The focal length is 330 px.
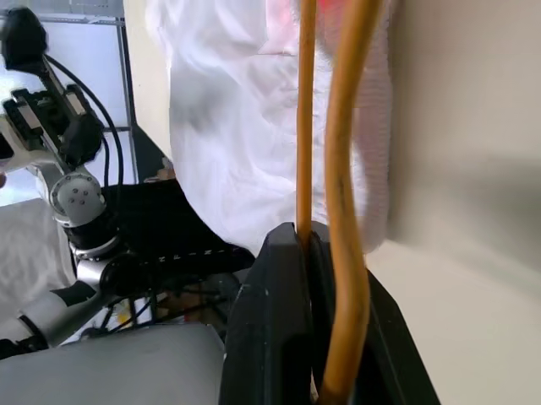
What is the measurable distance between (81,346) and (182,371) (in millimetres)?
97

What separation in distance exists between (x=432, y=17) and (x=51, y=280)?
1026 mm

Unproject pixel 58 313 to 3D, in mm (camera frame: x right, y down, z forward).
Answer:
(-240, 128, 380)

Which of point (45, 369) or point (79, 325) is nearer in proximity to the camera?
point (45, 369)

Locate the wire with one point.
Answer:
(342, 168)

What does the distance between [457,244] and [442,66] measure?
66 millimetres

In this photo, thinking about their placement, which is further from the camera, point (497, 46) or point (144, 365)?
point (144, 365)

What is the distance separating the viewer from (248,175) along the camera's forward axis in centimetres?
24.1

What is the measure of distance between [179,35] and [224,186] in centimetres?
15.9

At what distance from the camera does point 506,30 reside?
0.10 metres

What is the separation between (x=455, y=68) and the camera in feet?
0.37

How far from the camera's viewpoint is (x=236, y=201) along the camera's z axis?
0.865 feet

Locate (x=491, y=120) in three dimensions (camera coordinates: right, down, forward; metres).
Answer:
(0.072, -0.027, 0.107)

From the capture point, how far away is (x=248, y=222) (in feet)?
0.83

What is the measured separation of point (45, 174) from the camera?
0.34m

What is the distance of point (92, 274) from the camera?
0.41 metres

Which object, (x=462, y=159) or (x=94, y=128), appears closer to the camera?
(x=462, y=159)

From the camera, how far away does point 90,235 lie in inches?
15.55
